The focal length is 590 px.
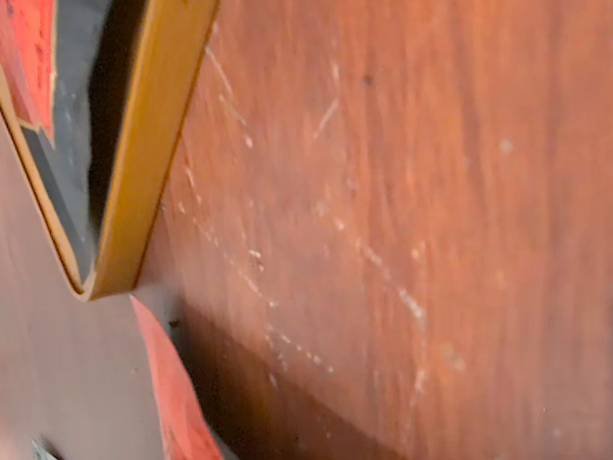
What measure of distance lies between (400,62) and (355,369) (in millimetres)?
38

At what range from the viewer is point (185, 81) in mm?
102

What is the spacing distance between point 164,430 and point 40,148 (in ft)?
0.216

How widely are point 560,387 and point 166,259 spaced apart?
3.48 inches

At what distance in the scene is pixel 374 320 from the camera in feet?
0.253

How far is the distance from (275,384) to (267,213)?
2.8 centimetres

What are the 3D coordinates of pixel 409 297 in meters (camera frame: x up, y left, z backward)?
(-0.008, -0.013, -0.072)

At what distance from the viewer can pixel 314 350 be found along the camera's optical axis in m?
0.089

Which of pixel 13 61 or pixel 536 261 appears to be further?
pixel 13 61

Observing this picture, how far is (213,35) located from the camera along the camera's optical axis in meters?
0.097

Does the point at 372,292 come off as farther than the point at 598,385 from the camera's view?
Yes

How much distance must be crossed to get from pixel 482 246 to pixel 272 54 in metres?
0.041

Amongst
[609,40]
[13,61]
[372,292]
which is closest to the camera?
[609,40]

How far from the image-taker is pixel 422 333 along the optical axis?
0.232 ft

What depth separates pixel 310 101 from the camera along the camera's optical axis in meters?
0.081

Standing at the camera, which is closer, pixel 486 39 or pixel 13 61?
pixel 486 39

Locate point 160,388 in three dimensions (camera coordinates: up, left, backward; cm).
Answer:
(-3.4, 3.3, -13.3)

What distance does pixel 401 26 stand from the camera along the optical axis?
6.7 cm

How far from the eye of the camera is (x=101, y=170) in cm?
11.5

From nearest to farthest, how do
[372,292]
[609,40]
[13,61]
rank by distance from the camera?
[609,40]
[372,292]
[13,61]

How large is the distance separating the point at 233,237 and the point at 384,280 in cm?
3.6

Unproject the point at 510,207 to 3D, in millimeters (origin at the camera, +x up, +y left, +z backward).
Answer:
(2, -20, -59)

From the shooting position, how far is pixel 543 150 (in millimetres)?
56
